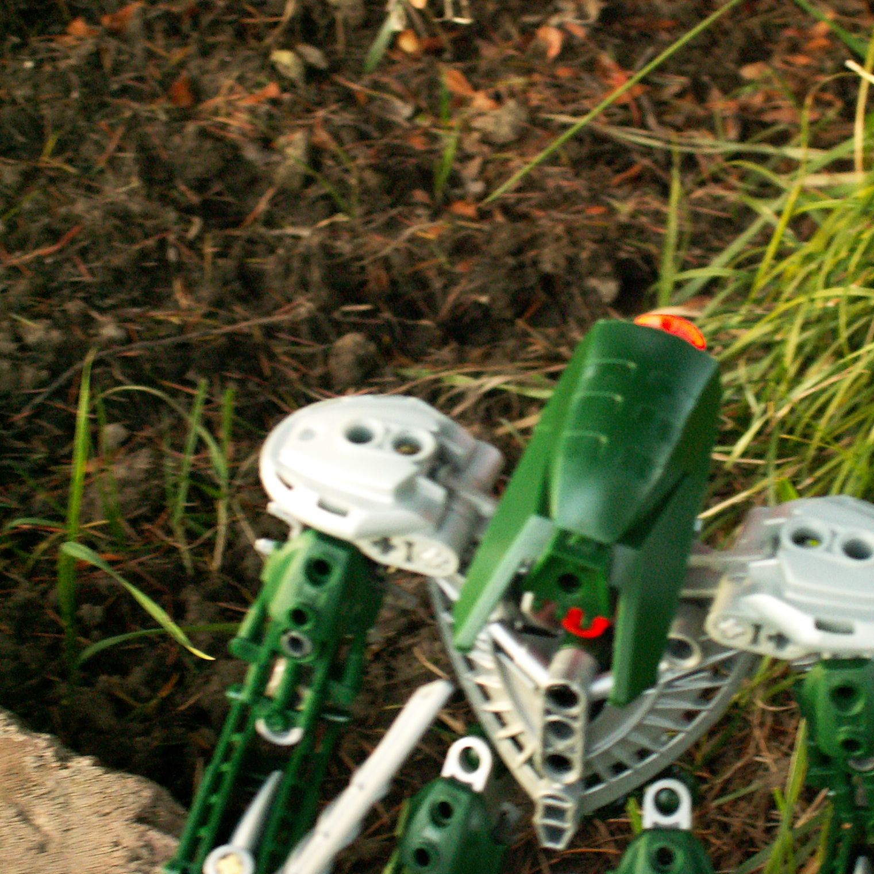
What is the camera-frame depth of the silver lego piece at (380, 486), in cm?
32.5
